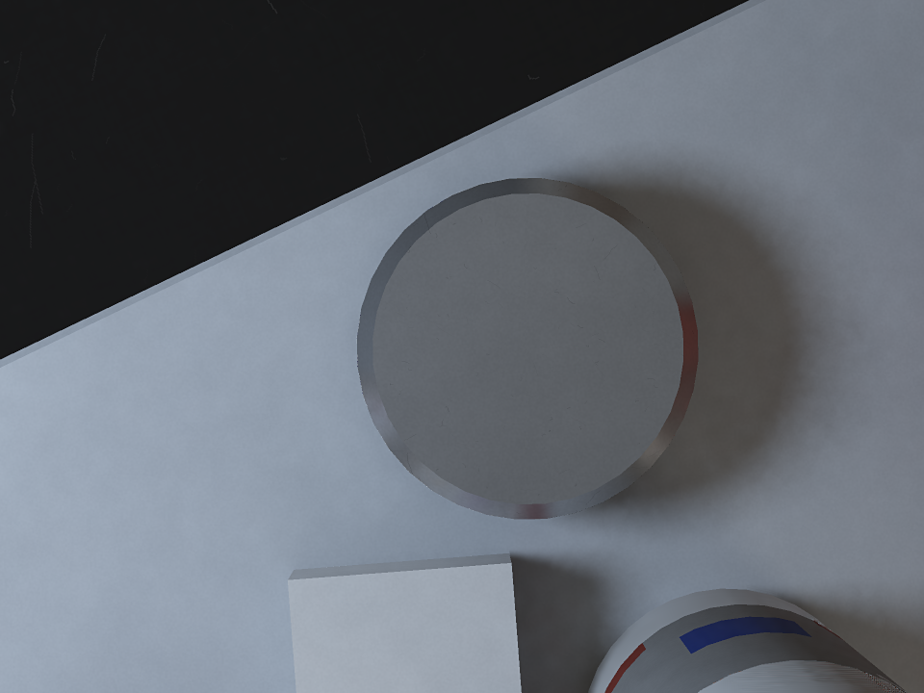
The can has a width of 8 centimeters.
In this image, the depth of the can is roughly 69 centimeters.
